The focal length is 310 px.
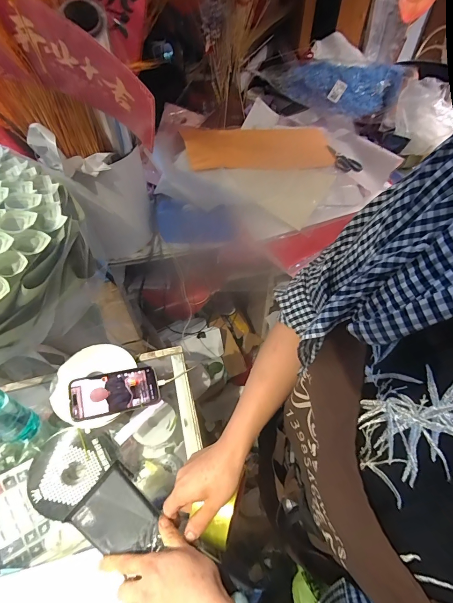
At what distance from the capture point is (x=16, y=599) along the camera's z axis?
41.7cm

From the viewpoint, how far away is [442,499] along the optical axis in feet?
0.606

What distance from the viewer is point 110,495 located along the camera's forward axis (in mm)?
405

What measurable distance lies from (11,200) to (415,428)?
594 millimetres

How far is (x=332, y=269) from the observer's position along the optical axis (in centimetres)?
34.1

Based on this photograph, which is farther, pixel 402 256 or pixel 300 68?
pixel 300 68

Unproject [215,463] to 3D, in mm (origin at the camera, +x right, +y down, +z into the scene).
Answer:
(-13, 195, 375)

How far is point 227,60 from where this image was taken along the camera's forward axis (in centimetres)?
103.0

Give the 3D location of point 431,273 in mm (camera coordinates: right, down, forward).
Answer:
(140, -19, 212)

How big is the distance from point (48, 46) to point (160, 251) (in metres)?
0.513

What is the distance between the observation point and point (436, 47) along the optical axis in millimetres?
1263

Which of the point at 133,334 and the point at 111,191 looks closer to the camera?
the point at 111,191

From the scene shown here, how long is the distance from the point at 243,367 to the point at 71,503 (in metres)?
0.742

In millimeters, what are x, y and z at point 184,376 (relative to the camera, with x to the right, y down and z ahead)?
(-81, 145, 599)

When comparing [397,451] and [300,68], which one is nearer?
[397,451]

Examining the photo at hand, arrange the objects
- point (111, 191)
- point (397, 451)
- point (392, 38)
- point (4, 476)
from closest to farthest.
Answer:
point (397, 451)
point (4, 476)
point (111, 191)
point (392, 38)

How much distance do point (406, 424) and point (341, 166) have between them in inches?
40.36

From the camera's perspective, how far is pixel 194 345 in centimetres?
112.1

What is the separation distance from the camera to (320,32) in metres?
1.206

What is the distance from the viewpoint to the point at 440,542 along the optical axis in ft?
0.602

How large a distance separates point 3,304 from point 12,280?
38mm

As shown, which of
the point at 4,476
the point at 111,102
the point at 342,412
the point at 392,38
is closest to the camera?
the point at 342,412

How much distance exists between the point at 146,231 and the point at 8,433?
55.3cm
